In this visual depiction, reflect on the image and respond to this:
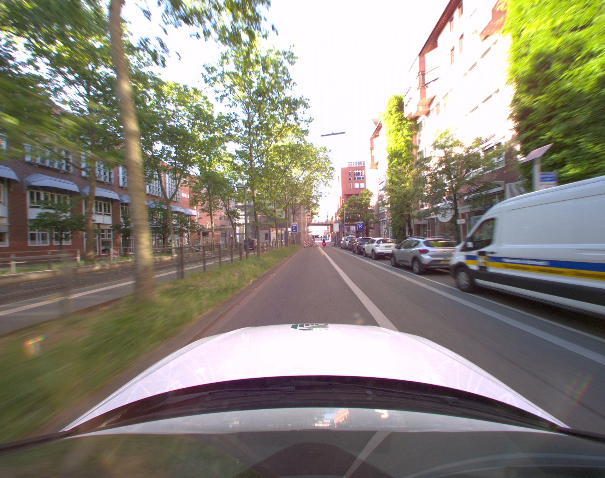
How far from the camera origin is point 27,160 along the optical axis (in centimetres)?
406

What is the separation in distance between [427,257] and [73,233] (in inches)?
1311

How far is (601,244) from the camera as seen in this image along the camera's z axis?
327cm

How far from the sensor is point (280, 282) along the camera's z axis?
8214mm

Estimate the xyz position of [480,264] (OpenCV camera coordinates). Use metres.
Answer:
(4.31, 0.65, 5.62)

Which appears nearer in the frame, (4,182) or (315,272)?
(315,272)

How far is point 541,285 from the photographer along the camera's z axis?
4.09m

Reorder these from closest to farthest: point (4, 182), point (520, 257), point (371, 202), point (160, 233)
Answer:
point (520, 257), point (4, 182), point (160, 233), point (371, 202)

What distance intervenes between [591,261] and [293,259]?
48.1 feet

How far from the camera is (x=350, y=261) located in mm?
15141

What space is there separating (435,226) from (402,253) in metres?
16.6

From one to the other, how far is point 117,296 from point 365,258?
48.6 feet

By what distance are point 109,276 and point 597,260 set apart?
15.8 meters

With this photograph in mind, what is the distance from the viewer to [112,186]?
109 feet

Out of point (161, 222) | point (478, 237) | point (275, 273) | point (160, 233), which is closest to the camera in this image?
point (478, 237)

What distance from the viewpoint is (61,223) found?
22.8m

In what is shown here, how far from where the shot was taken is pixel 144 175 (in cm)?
516

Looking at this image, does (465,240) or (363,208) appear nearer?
(465,240)

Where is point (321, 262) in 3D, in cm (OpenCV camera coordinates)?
(101, 162, 1518)

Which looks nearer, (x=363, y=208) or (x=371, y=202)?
(x=363, y=208)

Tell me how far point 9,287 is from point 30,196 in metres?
23.4

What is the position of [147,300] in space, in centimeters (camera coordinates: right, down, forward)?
(-333, 129, 474)

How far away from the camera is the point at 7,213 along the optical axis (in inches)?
848
